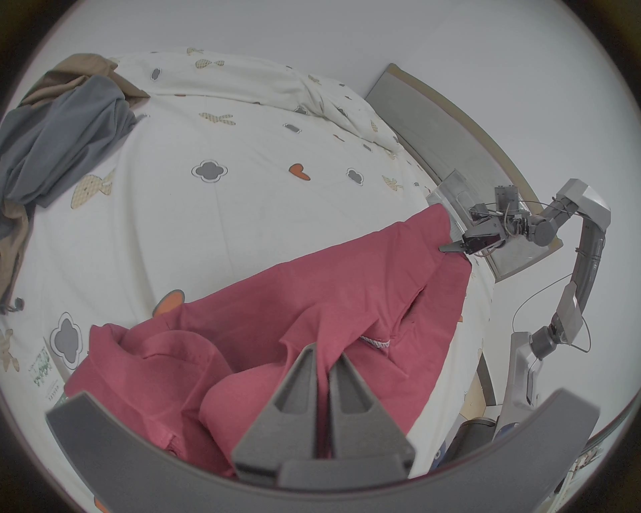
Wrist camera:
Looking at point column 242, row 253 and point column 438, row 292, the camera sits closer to point column 242, row 253.
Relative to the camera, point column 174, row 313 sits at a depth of 10.4 cm.
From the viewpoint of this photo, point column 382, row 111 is 92.9 cm away.
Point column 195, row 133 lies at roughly 20.9 cm from the camera.
